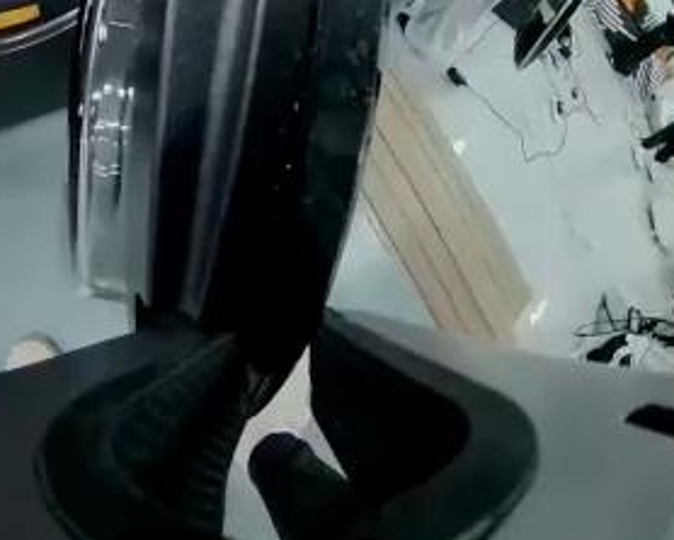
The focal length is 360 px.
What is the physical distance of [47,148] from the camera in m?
0.526

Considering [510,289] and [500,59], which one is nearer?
[510,289]

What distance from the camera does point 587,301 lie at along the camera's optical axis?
1.988 meters

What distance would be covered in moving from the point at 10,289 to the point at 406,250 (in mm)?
941

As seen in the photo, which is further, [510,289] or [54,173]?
[510,289]

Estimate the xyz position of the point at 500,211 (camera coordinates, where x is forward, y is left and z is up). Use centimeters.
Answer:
(164.8, -75.3, 23.3)

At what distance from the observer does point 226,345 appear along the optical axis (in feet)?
0.294

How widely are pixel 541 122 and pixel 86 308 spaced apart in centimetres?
242.4

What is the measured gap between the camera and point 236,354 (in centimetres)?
9.6

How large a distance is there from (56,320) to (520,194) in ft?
6.208

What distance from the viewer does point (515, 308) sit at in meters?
1.418

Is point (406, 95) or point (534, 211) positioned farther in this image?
point (534, 211)

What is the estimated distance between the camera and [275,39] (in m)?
0.064

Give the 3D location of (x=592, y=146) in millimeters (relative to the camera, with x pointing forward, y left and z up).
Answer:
(2360, -1895, 758)

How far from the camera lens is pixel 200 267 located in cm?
9.1

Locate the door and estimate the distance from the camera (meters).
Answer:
[253, 8], 0.060 meters

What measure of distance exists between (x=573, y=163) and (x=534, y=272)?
960mm

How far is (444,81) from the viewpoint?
5.255 ft
